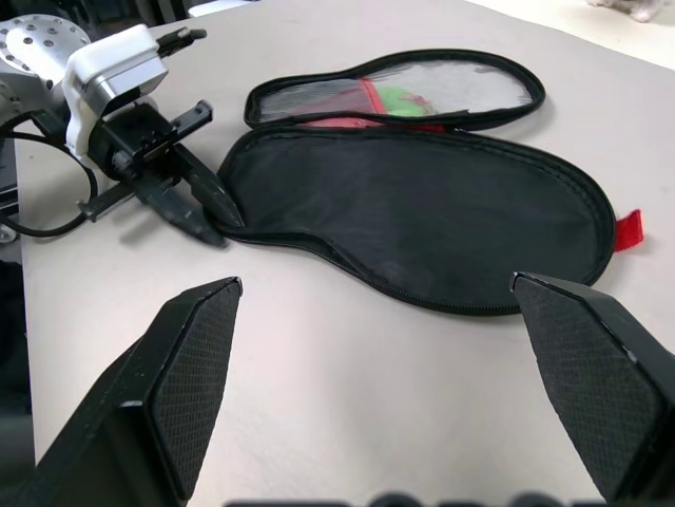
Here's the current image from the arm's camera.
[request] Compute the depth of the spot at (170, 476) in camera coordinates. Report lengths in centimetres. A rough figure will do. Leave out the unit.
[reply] 6
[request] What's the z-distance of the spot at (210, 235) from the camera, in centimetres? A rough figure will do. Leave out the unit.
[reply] 28
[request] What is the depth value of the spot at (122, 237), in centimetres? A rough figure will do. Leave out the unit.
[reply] 30
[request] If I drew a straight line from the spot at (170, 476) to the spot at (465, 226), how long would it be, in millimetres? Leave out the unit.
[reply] 241
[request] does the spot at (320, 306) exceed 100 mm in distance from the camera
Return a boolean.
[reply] True
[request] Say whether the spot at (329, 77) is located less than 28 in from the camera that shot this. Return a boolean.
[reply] True
